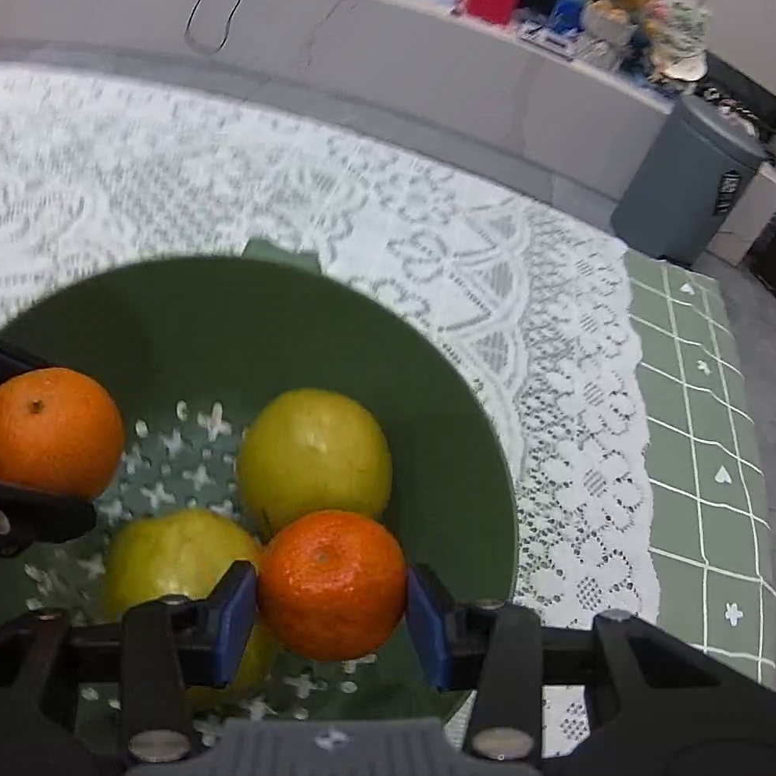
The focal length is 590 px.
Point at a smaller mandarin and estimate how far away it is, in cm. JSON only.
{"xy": [332, 584], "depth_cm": 13.5}
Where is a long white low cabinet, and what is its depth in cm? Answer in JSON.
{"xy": [420, 61], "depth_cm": 122.3}
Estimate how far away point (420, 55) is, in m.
1.213
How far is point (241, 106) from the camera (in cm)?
45.6
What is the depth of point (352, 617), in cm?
13.4
